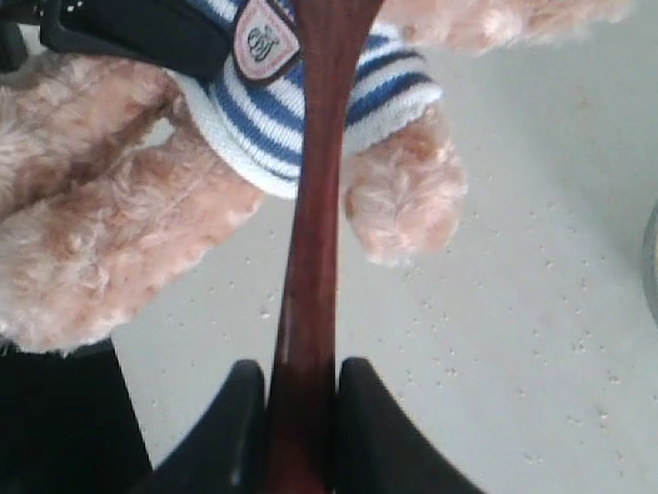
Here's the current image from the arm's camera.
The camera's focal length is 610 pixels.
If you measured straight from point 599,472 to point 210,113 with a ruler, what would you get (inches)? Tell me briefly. The actual distance between point 599,472 and point 210,113 is close to 10.9 in.
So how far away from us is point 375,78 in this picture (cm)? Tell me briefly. The range from the camera to point 375,78 is 20.6 cm.
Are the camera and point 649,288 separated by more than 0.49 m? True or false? false
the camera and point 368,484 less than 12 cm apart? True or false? true
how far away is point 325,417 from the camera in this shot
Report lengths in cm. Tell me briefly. In camera coordinates, point 325,417 has a depth of 10.2 cm.
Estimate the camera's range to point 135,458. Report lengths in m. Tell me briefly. The distance between the lens and point 135,458 is 0.381 m.
